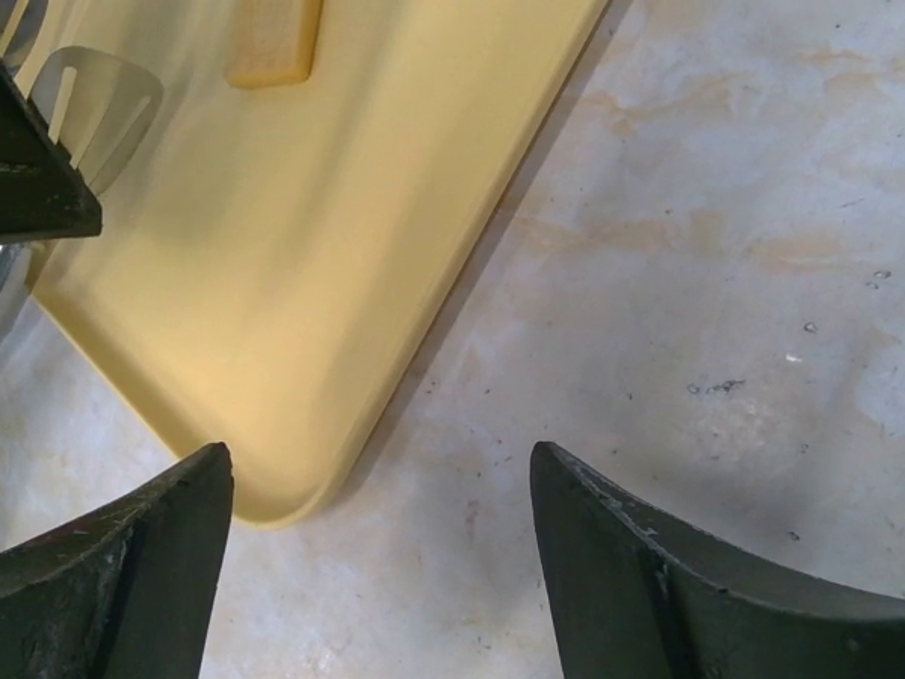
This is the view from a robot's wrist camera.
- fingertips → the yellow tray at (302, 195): 4.1 inches.
